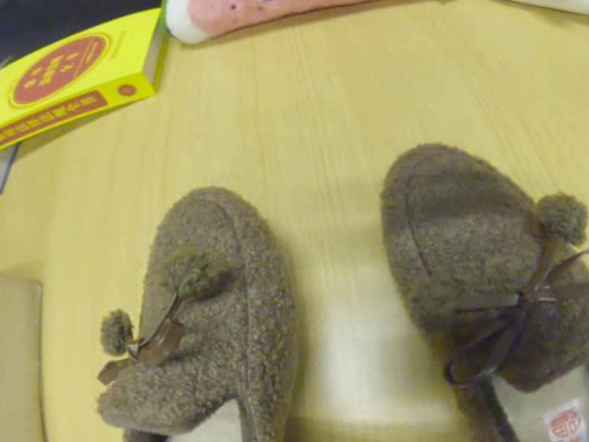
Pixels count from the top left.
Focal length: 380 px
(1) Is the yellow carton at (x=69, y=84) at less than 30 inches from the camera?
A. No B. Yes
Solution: B.
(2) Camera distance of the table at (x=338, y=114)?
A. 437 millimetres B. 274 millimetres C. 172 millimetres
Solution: B.
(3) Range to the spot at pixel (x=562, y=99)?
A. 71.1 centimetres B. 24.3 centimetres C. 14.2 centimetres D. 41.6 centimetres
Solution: B.
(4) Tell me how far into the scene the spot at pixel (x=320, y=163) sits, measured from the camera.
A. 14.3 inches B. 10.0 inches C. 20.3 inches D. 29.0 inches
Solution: B.
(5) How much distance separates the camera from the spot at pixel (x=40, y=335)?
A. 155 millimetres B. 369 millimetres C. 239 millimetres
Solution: C.
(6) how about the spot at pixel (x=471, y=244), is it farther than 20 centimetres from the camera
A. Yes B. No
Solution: B.
